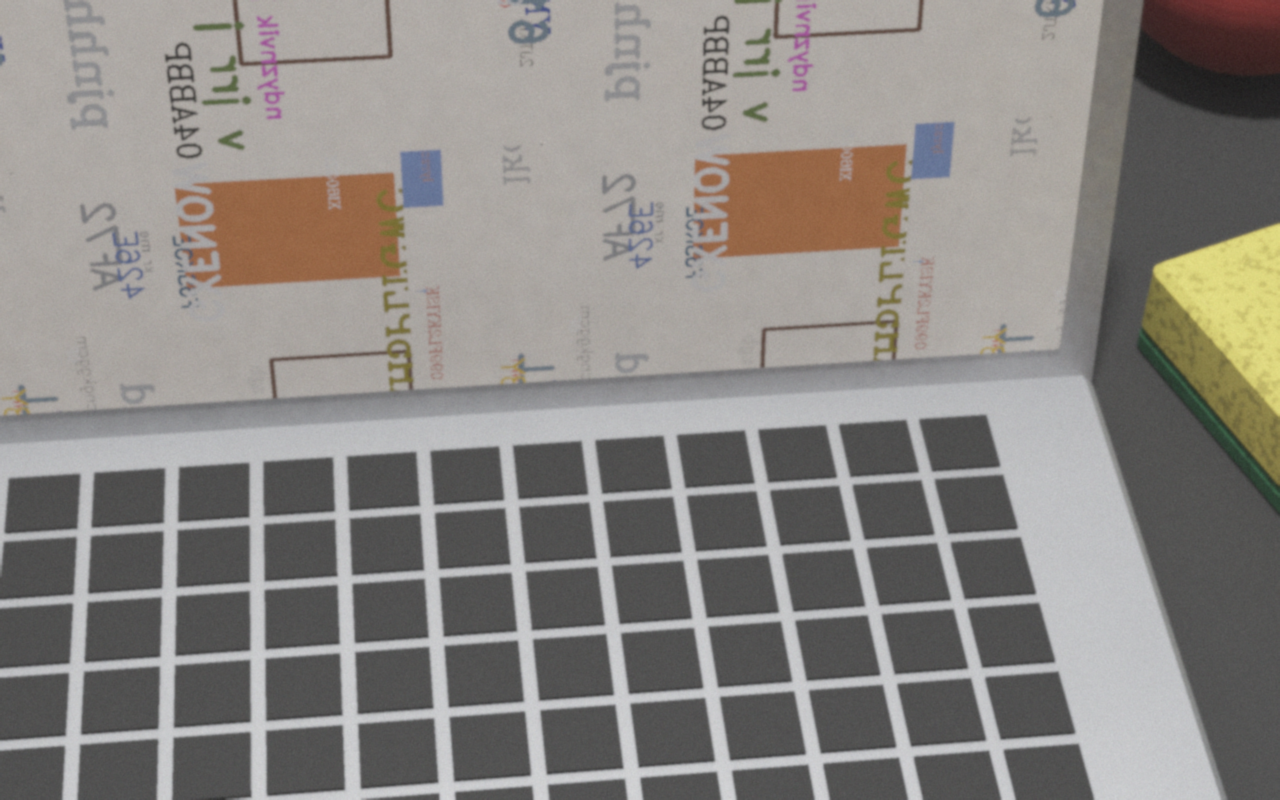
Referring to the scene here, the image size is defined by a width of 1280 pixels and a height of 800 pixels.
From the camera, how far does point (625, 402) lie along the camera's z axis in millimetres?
598

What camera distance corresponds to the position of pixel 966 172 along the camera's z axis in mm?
570

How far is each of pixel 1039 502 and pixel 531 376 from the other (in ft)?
0.39

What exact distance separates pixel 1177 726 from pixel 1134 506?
0.241ft

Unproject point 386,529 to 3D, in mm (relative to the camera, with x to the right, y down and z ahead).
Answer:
(-56, 29, 569)

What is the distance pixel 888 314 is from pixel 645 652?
0.338 ft

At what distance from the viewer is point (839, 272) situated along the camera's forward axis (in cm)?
58.2

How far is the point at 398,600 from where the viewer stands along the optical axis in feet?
1.82

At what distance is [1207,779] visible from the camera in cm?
52.8

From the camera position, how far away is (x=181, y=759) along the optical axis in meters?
0.52

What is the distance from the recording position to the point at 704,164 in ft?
1.84

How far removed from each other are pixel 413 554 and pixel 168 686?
0.06 meters

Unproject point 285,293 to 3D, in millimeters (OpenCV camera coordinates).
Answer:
(-79, -24, 569)

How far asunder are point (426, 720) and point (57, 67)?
0.16 meters

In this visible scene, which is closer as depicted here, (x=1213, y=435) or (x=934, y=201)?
(x=934, y=201)

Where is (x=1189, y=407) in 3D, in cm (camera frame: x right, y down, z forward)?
(13.3, 0.2, 61.7)

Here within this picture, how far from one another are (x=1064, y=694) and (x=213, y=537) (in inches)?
7.43

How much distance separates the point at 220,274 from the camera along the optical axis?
0.56 metres

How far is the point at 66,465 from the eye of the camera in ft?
1.91

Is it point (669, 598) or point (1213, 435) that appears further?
point (1213, 435)
